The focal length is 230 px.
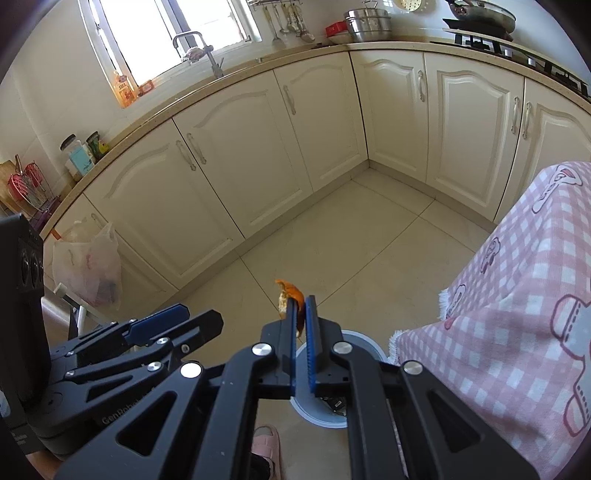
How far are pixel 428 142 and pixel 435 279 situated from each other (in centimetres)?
61.5

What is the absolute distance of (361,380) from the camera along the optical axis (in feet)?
0.207

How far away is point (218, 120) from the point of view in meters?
0.711

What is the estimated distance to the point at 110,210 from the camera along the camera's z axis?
637mm

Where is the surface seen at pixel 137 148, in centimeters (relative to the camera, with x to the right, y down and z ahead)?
(-55.8, -34.5, 59.3)

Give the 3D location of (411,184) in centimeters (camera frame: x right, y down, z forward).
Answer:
(63.0, -34.8, 111.9)

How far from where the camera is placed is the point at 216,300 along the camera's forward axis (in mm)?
1019

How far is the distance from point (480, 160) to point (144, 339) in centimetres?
108.5

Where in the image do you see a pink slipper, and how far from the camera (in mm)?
[266,441], 542 mm

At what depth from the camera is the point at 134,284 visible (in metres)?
0.854

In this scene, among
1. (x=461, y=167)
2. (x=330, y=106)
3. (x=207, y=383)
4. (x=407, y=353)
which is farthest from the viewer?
(x=330, y=106)

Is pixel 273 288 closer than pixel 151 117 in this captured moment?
No

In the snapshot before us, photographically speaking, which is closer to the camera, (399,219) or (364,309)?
(364,309)

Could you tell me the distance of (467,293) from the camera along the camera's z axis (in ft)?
0.949

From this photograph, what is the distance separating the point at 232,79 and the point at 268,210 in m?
0.633

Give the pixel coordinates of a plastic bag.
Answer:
(90, 266)

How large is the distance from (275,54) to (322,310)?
1.531 meters

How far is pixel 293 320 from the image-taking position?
3.97 inches

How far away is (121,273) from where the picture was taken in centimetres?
78.7
